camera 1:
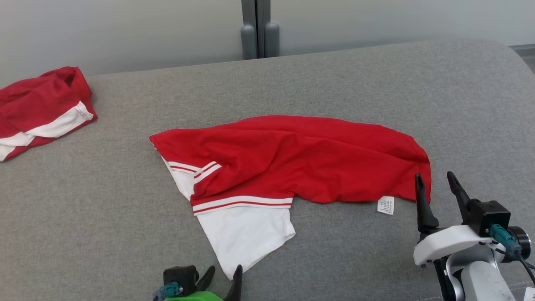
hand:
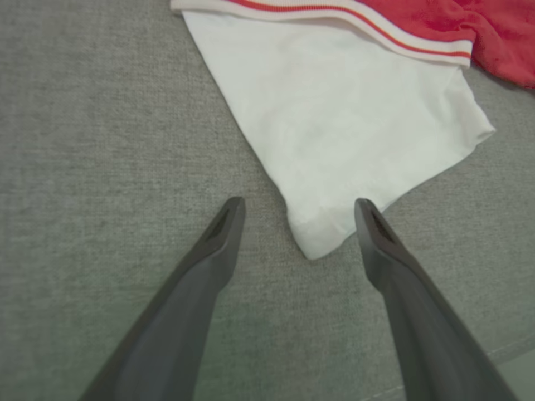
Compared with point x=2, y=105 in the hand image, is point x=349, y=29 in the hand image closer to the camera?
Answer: No.
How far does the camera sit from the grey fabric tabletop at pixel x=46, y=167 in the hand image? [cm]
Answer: About 9.1 cm.
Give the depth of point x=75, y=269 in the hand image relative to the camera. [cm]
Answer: About 8.8 cm.
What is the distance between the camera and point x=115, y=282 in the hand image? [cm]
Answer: About 9.0 cm.
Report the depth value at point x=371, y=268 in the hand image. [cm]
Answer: About 8.2 cm.
